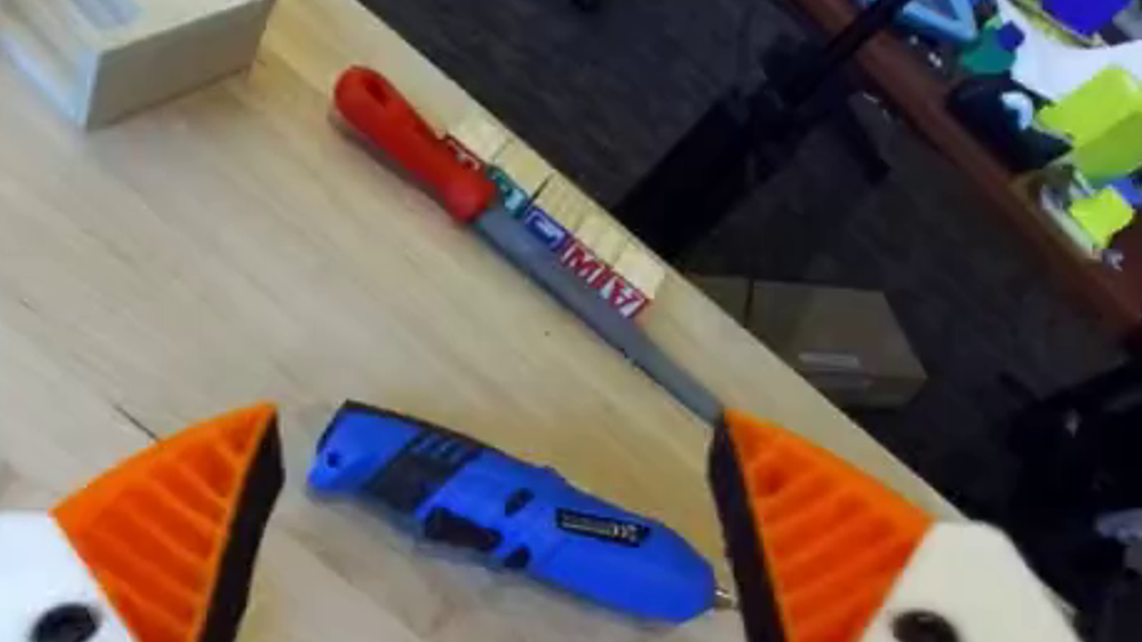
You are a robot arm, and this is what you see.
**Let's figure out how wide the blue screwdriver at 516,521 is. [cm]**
To fit around the blue screwdriver at 516,521, the fingers should spread 4.9 cm.

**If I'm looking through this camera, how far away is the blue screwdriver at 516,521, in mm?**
From the viewpoint of this photo, the blue screwdriver at 516,521 is 395 mm away.

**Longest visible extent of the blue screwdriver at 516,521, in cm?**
The maximum extent of the blue screwdriver at 516,521 is roughly 19.8 cm.

